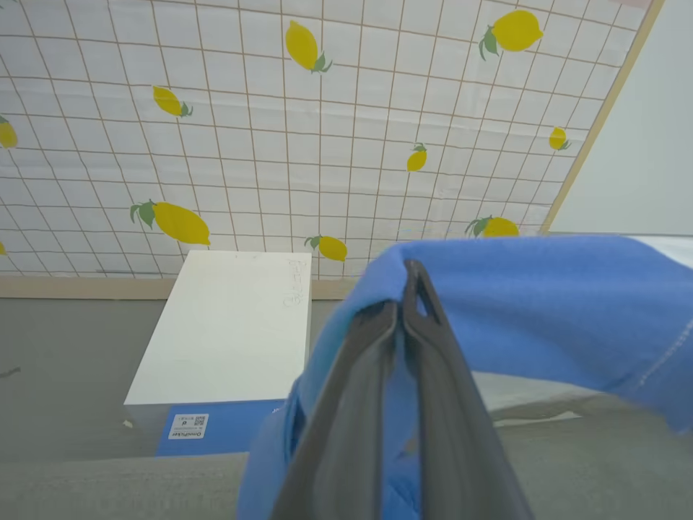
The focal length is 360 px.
Operator: Tell me the distance from the camera to the white box at pixel (229, 326). Measure in metres. No need to be exact.
Robot: 0.55
Operator: In this picture, how far from the camera is the grey floor at pixel (35, 361) in metres? No need to be exact.
Robot: 0.65
Operator: How far is the lemon-print grid panel at pixel (251, 145) from me, looking through this camera in metres? No need to be exact.
Robot: 0.52
